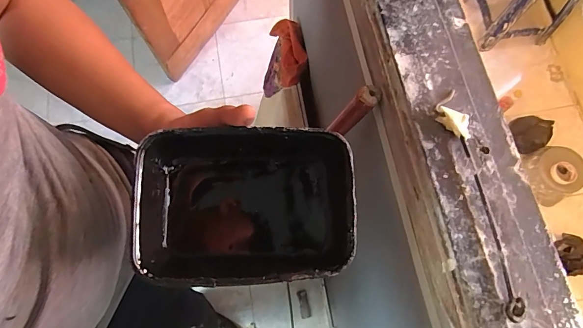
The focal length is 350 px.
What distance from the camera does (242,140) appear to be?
29.2 centimetres

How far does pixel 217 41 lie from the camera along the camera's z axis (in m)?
1.664

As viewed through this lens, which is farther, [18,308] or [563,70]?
[563,70]

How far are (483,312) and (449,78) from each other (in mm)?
212

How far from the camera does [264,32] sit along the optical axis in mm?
1655

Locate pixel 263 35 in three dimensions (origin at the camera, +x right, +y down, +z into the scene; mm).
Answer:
(-134, -607, 1658)

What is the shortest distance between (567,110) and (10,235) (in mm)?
1951

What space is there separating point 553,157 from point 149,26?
5.278 feet

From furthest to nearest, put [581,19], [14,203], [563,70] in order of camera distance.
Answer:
[563,70] → [581,19] → [14,203]

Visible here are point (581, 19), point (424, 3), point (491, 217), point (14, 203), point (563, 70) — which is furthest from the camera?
point (563, 70)

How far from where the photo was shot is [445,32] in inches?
14.00

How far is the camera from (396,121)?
0.345 meters

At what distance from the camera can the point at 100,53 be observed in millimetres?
362

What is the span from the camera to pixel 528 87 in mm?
1701

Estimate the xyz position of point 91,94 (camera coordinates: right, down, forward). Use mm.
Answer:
(-208, -73, 364)

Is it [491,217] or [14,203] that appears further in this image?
[491,217]

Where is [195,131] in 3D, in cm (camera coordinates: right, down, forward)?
(-7.6, -2.5, 27.7)

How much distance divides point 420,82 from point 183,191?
249 millimetres

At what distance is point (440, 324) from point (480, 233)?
0.311ft

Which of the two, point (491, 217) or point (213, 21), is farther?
point (213, 21)

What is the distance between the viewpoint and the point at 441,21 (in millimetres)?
359

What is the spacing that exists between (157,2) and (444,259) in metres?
1.292

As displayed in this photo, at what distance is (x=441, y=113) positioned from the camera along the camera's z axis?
32.2cm
